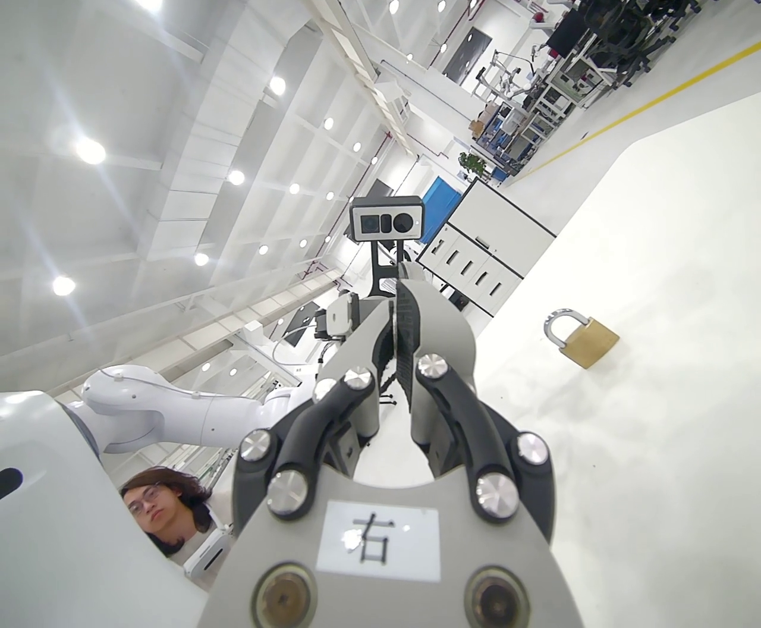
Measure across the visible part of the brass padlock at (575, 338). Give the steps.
True span ≈ 4.1 cm
Opposite edges: (565, 355), (589, 318)
Span in pixels = √((589 − 565)² + (355 − 318)²) = 44 px
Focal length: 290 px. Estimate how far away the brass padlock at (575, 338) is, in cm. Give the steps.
Depth = focal length × true span ÷ span in pixels = 290 × 4.1 ÷ 44 = 27.0 cm
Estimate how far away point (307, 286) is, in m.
6.124
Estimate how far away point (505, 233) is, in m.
1.913
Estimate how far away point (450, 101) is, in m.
4.410
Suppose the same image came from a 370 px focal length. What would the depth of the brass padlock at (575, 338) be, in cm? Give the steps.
Depth = focal length × true span ÷ span in pixels = 370 × 4.1 ÷ 44 = 34.5 cm
